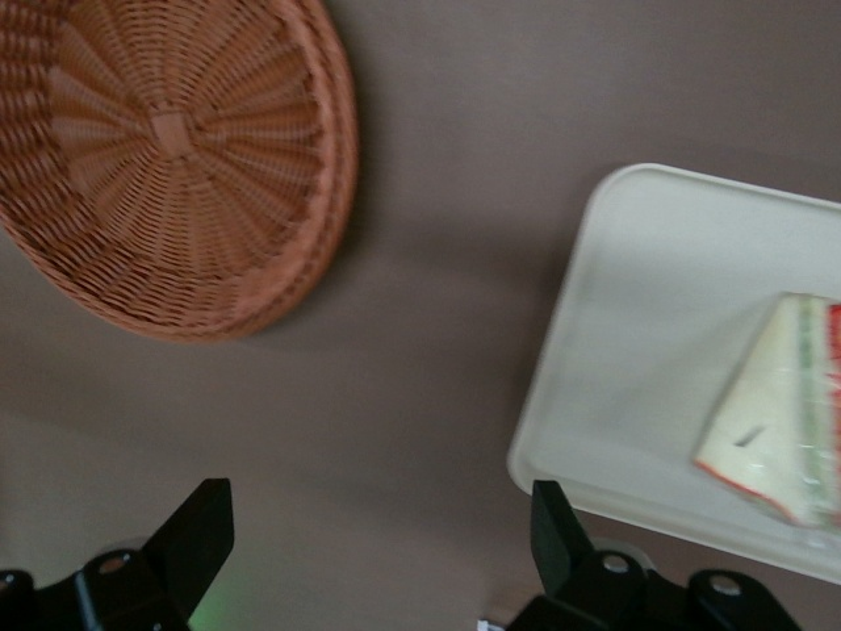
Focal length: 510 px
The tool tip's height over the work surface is 22.9 cm.
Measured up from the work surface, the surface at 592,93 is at 0.0 cm.
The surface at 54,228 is 3.6 cm above the work surface.
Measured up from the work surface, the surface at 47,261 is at 5.3 cm.
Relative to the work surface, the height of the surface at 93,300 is 5.3 cm.
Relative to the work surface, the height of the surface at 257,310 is 5.7 cm.
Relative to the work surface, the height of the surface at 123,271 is 2.6 cm.
